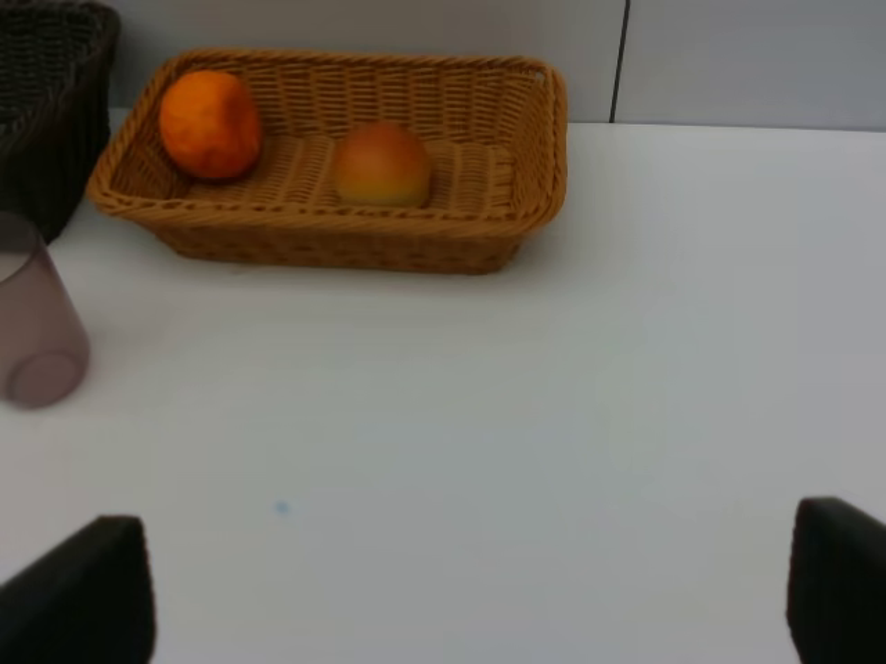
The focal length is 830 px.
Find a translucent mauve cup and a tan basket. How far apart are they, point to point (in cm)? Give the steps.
Translucent mauve cup: pixel (44, 345), depth: about 45.8 cm
Tan basket: pixel (487, 116), depth: about 61.8 cm
Gap in the image plane: about 30.1 cm
Depth gap = 61.8 - 45.8 = 16.0 cm
Distance = sqrt(gap in the image plane^2 + depth gap^2) = sqrt(30.1^2 + 16.0^2) = 34.1 cm
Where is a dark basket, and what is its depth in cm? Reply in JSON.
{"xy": [57, 44], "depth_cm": 63.1}
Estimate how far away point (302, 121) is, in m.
0.633
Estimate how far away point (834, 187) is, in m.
0.595
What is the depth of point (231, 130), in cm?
57.5
